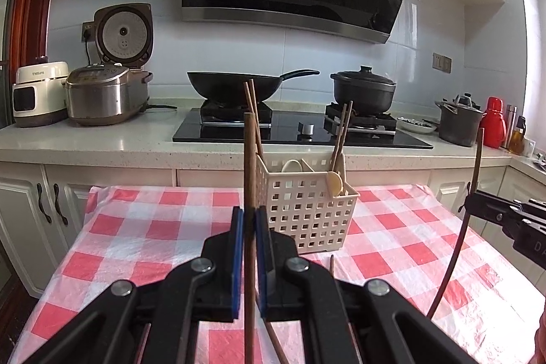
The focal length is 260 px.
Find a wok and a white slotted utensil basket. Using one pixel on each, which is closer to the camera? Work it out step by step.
Wok: pixel (224, 87), depth ≈ 73.5 cm
White slotted utensil basket: pixel (303, 211), depth ≈ 35.5 cm
Compare the depths: 35.5 < 73.5
Closer to the camera: white slotted utensil basket
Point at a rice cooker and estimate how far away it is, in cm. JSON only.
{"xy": [37, 91], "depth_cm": 65.2}
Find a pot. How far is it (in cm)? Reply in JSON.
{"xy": [371, 91], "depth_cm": 77.5}
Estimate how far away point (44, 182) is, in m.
0.545
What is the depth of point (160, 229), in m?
0.428
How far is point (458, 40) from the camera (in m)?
1.125
